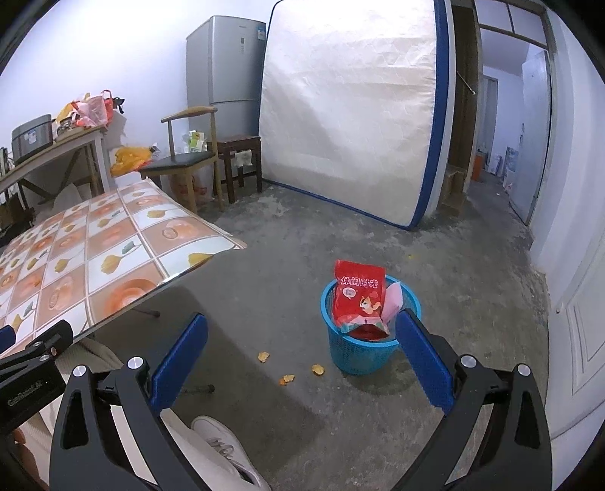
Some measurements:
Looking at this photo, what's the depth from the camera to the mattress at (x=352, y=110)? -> The mattress at (x=352, y=110) sits about 1228mm away.
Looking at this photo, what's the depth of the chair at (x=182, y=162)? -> The chair at (x=182, y=162) sits about 1072mm away.
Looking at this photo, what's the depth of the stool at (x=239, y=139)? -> The stool at (x=239, y=139) sits about 1430mm away.
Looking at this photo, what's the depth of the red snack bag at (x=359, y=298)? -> The red snack bag at (x=359, y=298) sits about 538mm away.
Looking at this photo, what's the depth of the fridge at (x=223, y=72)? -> The fridge at (x=223, y=72) sits about 1461mm away.
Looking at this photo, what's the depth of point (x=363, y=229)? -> Point (x=363, y=229) sits about 1288mm away.
